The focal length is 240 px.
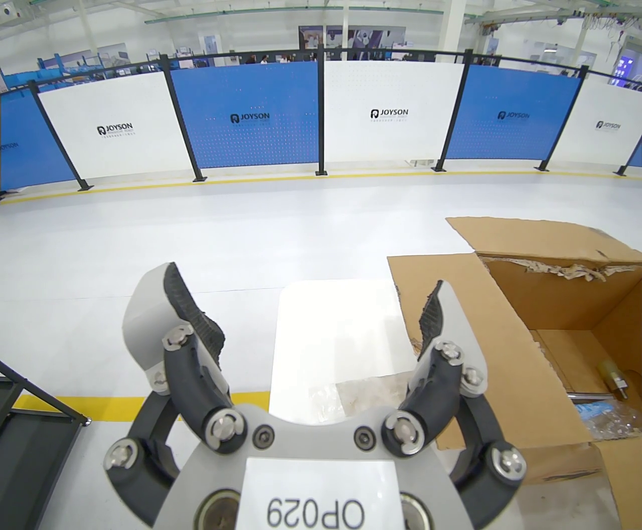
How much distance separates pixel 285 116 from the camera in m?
2.44

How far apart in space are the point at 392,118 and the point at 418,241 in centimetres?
161.1

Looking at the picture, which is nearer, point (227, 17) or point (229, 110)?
point (229, 110)

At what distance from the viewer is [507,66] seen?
2.27 metres

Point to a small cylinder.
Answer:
[614,374]

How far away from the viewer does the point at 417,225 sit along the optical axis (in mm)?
1918

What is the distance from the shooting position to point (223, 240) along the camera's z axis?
5.833 ft

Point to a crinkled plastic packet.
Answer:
(602, 421)

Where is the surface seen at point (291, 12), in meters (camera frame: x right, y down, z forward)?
(-0.400, -5.109, 4.397)

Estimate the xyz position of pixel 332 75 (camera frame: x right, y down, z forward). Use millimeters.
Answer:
(202, -1891, 2233)

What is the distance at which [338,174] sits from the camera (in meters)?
2.77

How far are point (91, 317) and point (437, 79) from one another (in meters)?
3.47

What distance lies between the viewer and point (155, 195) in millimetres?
2396

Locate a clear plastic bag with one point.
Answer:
(350, 397)

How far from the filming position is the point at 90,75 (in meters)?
2.08

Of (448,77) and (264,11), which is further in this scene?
(264,11)

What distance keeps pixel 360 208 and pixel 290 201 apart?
64.9cm

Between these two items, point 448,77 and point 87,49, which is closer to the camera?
point 448,77

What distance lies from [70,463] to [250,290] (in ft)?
3.29

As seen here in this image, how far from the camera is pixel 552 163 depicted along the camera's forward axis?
116.94 inches
